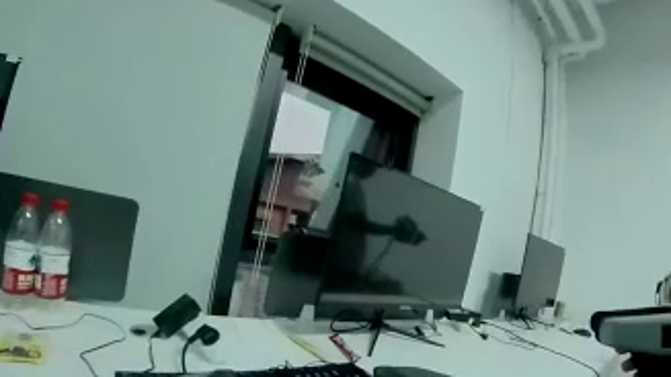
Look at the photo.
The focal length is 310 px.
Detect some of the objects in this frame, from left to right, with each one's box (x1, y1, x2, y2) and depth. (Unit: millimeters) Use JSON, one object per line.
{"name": "plastic water bottle", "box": [2, 193, 41, 309], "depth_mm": 455}
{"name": "plastic water bottle", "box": [37, 199, 72, 301], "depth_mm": 494}
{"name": "black power adapter", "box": [154, 295, 201, 340], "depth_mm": 566}
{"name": "black computer monitor", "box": [318, 154, 482, 320], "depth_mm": 775}
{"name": "black computer monitor", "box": [515, 236, 564, 316], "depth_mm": 1367}

